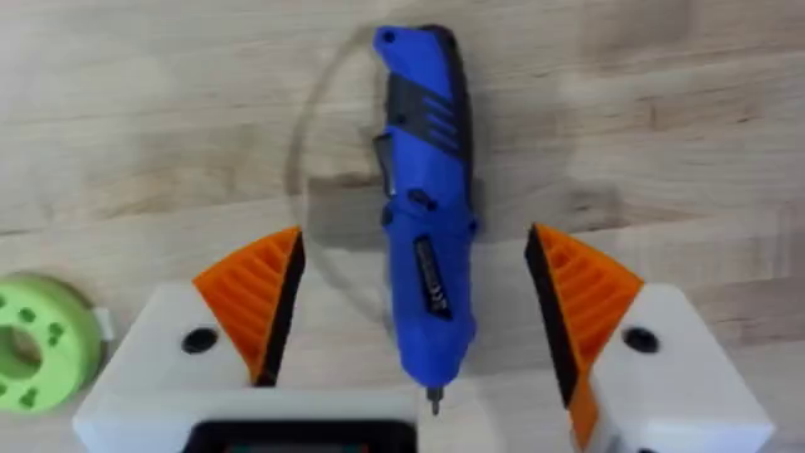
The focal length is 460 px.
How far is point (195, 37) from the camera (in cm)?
26.8
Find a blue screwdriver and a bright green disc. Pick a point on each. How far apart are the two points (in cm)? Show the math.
Blue screwdriver: at (423, 144), depth ≈ 24.3 cm
Bright green disc: at (45, 315), depth ≈ 28.3 cm
Offset in the image plane ≈ 25.1 cm
Depth offset = 28.3 − 24.3 = 4.0 cm
Straight-line distance = √(offset in the image plane² + depth offset²) = √(25.1² + 4.0²) = 25.4 cm
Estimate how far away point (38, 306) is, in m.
0.28
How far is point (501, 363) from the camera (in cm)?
30.9
